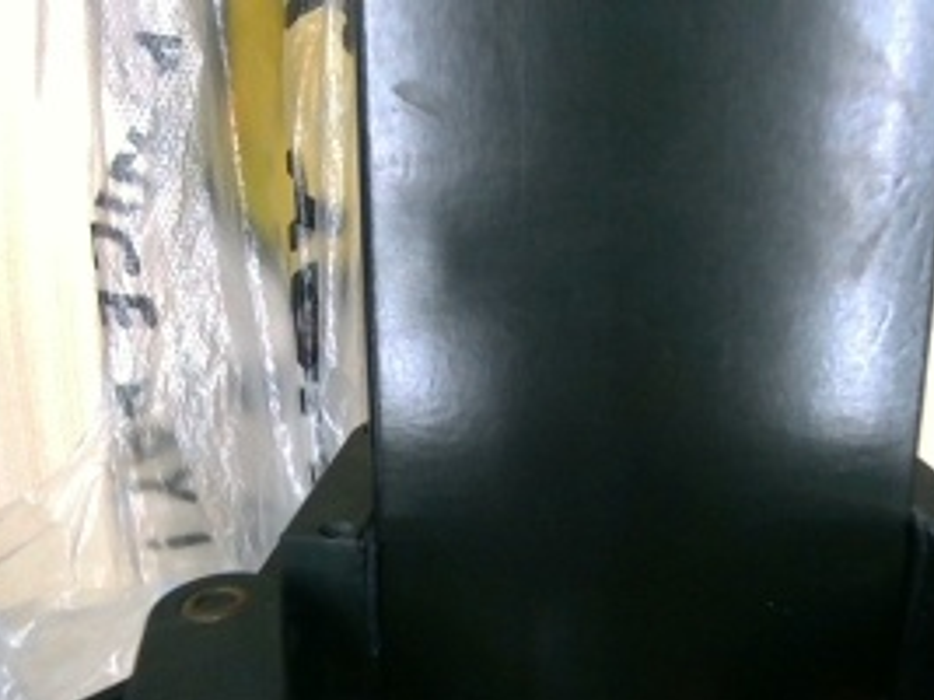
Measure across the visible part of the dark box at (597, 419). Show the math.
Actual size ≈ 5.3 cm
Opposite edges: (376, 419), (918, 419)
Apparent size = 918 − 376 = 542 px
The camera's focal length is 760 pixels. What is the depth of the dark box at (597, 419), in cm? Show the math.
Distance = focal length × actual size ÷ apparent size = 760 × 5.3 ÷ 542 = 7.4 cm
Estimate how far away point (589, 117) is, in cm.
6.8
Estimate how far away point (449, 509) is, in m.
0.075
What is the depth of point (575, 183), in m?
0.069
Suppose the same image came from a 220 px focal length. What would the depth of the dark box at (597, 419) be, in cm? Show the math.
Distance = focal length × actual size ÷ apparent size = 220 × 5.3 ÷ 542 = 2.2 cm
